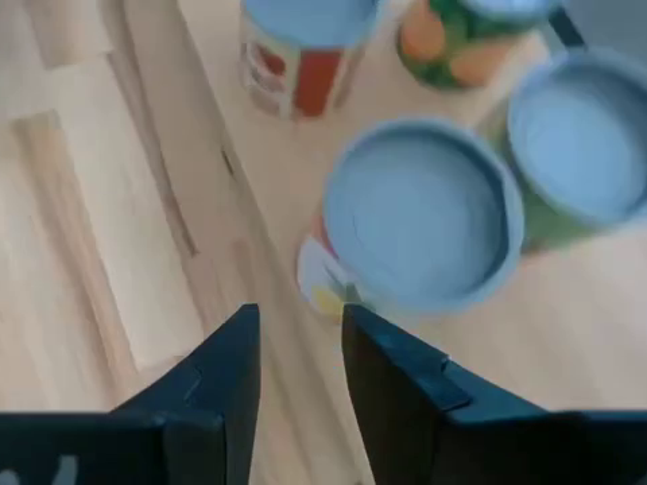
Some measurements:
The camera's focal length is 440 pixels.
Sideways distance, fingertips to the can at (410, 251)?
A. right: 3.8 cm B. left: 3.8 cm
A

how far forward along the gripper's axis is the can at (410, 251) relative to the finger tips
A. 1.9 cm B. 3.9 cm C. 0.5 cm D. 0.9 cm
B

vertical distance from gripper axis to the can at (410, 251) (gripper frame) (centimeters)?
Up: 0.3 cm.

